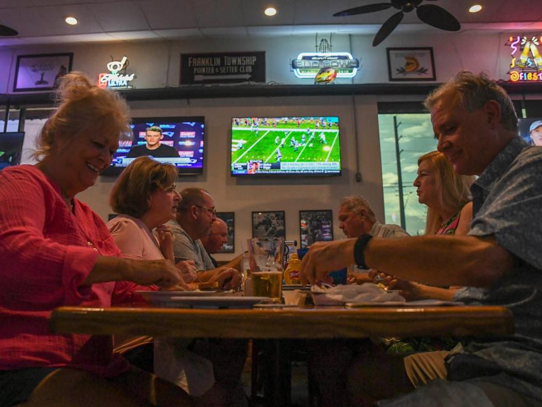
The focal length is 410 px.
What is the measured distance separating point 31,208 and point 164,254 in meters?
1.62

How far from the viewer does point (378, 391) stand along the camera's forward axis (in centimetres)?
122

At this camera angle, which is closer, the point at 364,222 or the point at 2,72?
the point at 364,222

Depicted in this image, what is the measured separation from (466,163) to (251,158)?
167 inches

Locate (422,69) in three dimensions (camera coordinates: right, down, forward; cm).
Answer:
(216, -191, 588)

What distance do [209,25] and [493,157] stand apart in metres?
5.17

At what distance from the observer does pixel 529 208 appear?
0.90m

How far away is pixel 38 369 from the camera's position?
0.91 metres

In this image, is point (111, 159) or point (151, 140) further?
point (151, 140)

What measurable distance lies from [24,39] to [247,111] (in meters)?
3.46

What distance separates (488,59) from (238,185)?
159 inches

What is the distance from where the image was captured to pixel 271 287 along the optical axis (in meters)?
1.19

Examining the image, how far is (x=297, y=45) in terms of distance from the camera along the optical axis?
6020mm

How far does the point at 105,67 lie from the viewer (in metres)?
6.12

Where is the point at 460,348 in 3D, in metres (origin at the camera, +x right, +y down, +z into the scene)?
(0.53, 0.41, 1.16)

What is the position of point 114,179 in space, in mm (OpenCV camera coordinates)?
(-2120, -330, 5621)

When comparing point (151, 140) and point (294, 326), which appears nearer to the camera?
point (294, 326)

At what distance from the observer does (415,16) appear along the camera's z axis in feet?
17.9

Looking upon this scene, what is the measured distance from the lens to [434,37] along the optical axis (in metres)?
5.99

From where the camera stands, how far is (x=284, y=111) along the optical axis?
5678 mm

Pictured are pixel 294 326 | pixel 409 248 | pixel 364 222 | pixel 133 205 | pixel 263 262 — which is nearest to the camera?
pixel 294 326

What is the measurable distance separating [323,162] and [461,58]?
2.68 m

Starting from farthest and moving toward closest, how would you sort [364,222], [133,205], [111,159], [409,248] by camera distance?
[364,222]
[133,205]
[111,159]
[409,248]
